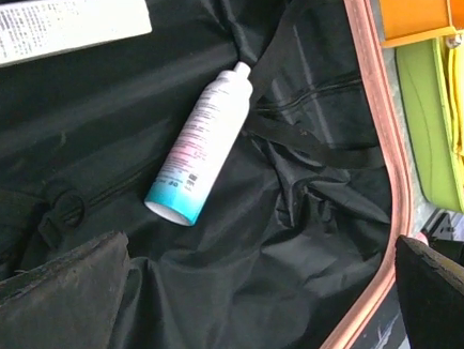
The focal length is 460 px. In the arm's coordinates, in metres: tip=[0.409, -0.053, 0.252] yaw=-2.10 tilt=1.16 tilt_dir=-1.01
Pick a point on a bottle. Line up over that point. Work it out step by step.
Bottle: at (186, 179)
Going straight down, the gripper lands at: (18, 227)
Gap right in the picture ≈ 0.114 m
Gap up in the picture ≈ 0.039 m
Picture right, in the arm's axes = (cos(yaw), sin(yaw)) = (cos(-2.10), sin(-2.10)) = (-0.505, -0.863)
Picture up, in the arm's axes = (-sin(yaw), cos(yaw)) = (0.863, -0.505)
Move = gap right × picture right + gap up × picture up = 0.114 × (-0.505, -0.863) + 0.039 × (0.863, -0.505) = (-0.024, -0.118) m
Target = tip + move = (0.409, -0.053) + (-0.024, -0.118) = (0.385, -0.171) m
Length of the move = √((-0.024)² + (-0.118)²) = 0.120 m
Lined up before the move (within 0.02 m)? 0.120 ≥ 0.02, so no
